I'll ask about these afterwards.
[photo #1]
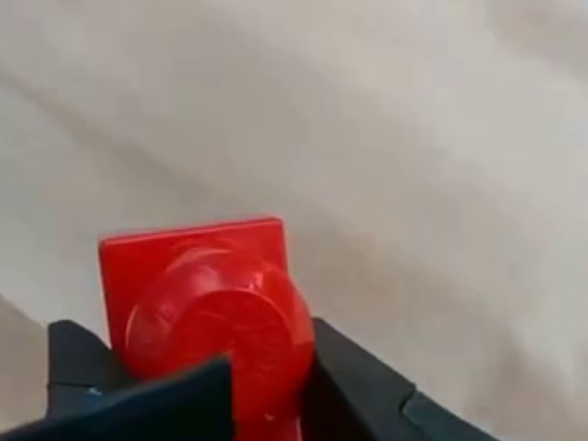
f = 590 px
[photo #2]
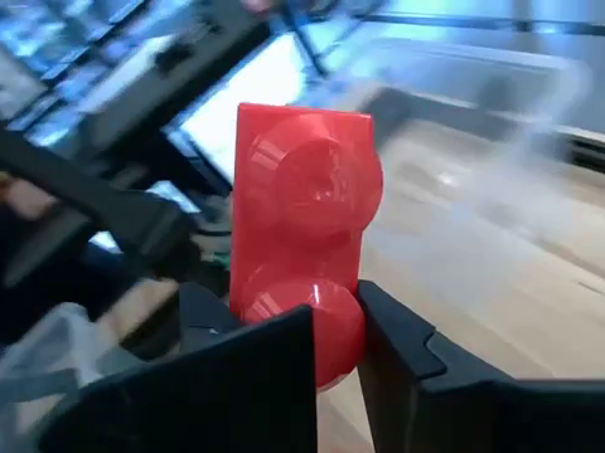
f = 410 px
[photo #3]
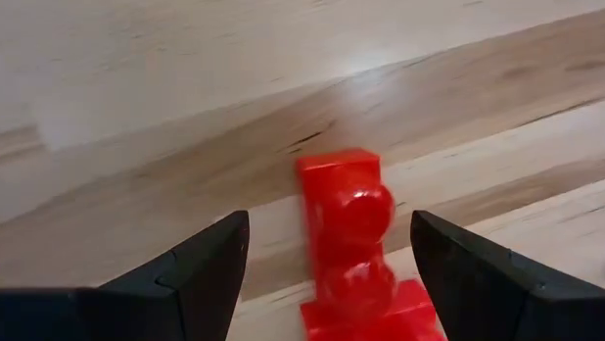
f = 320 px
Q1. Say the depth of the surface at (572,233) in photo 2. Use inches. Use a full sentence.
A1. The estimated depth of the surface at (572,233) in photo 2 from the camera is 13.9 inches.

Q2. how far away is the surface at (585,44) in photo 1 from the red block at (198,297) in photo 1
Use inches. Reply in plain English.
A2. Straight-line distance, the red block at (198,297) in photo 1 to the surface at (585,44) in photo 1: 6.5 inches.

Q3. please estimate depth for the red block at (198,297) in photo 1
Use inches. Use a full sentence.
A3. The range from the camera to the red block at (198,297) in photo 1 is 3.3 inches.

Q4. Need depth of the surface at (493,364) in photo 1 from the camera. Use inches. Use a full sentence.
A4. The depth of the surface at (493,364) in photo 1 is 7.1 inches.

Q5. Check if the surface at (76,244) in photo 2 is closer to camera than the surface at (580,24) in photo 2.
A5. yes

